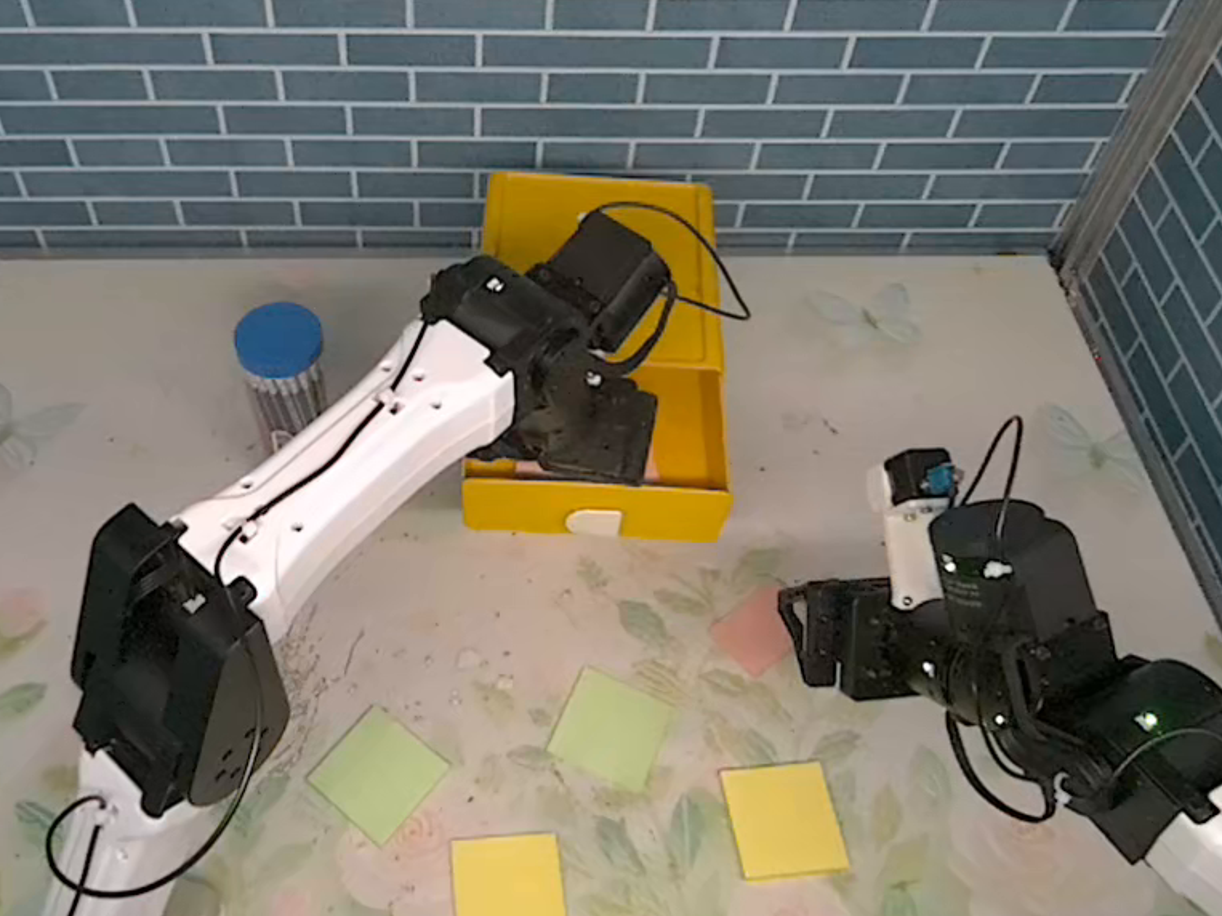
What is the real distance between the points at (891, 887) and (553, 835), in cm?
24.3
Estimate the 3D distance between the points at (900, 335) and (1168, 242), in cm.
25.7
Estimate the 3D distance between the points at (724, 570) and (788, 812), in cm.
20.5
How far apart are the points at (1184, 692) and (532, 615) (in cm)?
51.8
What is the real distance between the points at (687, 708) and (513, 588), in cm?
17.2
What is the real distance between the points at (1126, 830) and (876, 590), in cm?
18.9
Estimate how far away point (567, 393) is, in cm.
65.6
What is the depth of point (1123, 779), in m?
0.53
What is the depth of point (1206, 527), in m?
1.08
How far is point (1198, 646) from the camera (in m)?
0.97
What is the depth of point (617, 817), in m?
0.87
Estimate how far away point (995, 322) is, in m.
1.20
